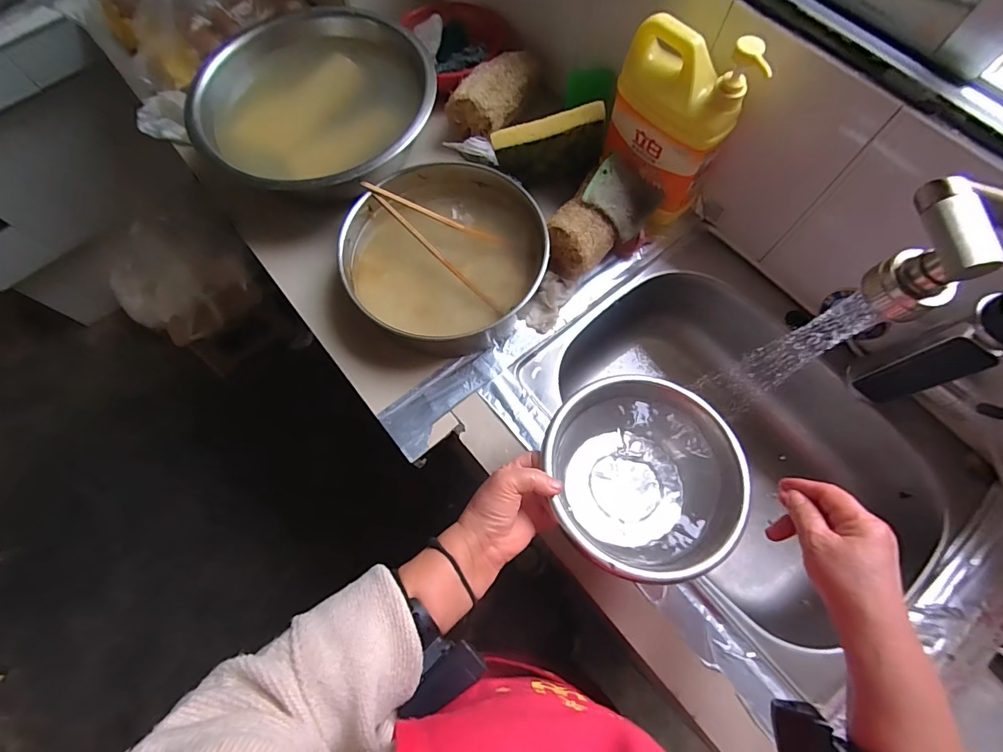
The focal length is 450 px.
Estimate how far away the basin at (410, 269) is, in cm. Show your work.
Edge pixels: (336, 256), (549, 256)
Actual size ≈ 28.5 cm
Apparent size = 549 - 336 = 213 px
Distance from the camera = focal length × actual size / apparent size = 450 × 28.5 / 213 = 60.2 cm
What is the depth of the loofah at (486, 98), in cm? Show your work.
Edge pixels: (456, 130), (534, 58)
Actual size ≈ 16.1 cm
Apparent size = √((534 - 456)² + (130 - 58)²) = 106 px
Distance from the camera = focal length × actual size / apparent size = 450 × 16.1 / 106 = 68.3 cm
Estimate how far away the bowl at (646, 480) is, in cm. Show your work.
Edge pixels: (542, 468), (748, 468)
Actual size ≈ 20.6 cm
Apparent size = 748 - 542 = 206 px
Distance from the camera = focal length × actual size / apparent size = 450 × 20.6 / 206 = 45.0 cm
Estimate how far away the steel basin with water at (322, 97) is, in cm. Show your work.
Edge pixels: (184, 103), (435, 102)
Actual size ≈ 37.9 cm
Apparent size = √((435 - 184)² + (103 - 102)²) = 251 px
Distance from the camera = focal length × actual size / apparent size = 450 × 37.9 / 251 = 67.9 cm
